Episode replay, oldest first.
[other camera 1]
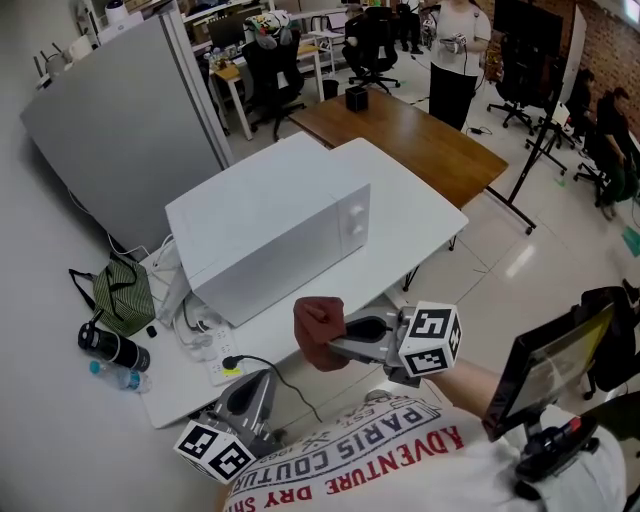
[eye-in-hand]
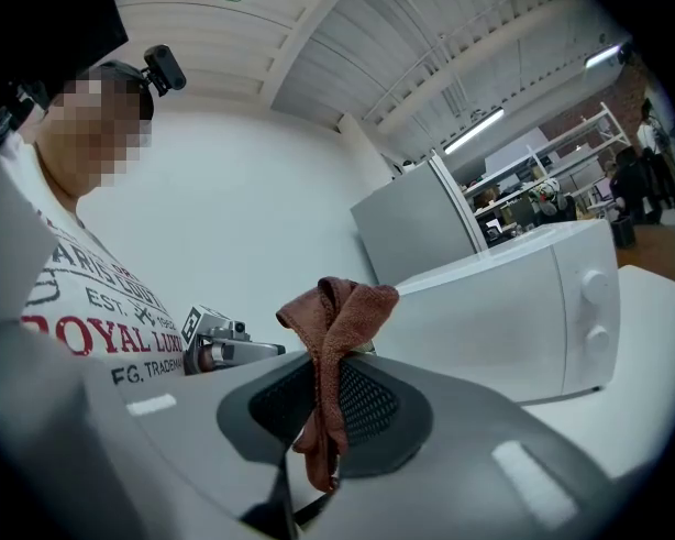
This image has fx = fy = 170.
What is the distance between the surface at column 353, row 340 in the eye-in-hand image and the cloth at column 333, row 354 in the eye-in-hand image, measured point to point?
14 millimetres
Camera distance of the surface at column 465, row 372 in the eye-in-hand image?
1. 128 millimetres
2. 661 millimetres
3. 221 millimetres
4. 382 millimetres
3. 221 millimetres
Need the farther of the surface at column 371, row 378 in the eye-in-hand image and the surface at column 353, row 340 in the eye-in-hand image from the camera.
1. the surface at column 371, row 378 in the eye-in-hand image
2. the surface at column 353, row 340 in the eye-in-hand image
2. the surface at column 353, row 340 in the eye-in-hand image
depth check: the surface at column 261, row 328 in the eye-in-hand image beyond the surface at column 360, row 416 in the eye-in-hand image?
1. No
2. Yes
2. Yes
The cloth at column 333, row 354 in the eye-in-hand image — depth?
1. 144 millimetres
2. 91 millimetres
2. 91 millimetres
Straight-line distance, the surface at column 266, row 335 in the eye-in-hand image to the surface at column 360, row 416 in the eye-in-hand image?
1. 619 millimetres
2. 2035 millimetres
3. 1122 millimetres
1. 619 millimetres
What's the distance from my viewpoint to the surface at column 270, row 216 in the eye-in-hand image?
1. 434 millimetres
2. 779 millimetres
2. 779 millimetres
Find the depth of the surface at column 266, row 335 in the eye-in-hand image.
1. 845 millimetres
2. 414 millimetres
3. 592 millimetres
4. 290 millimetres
3. 592 millimetres
